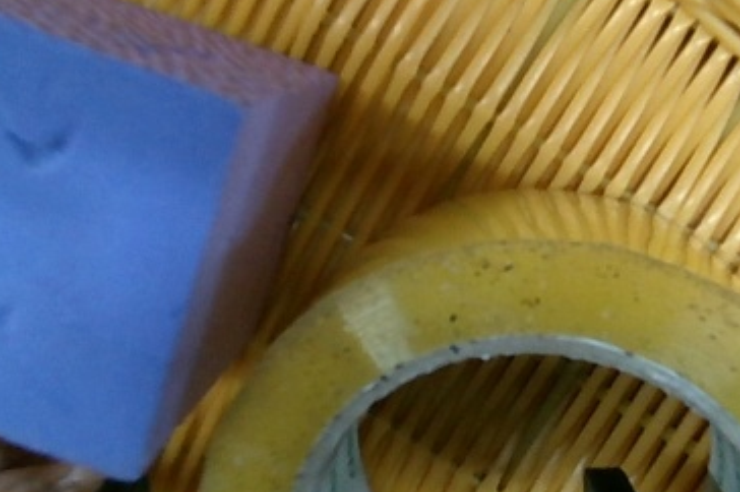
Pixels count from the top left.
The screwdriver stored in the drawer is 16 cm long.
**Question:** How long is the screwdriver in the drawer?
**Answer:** The screwdriver is 16 cm long.

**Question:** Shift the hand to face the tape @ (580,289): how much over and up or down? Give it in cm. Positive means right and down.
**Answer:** (+3.3, -5.3)

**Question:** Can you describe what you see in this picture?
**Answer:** A blue block with purplish sides and a roll of clear yellowish tape rest on a woven, slatted tan surface.

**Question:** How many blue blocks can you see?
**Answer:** Just one.

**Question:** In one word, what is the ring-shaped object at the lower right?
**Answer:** Tape

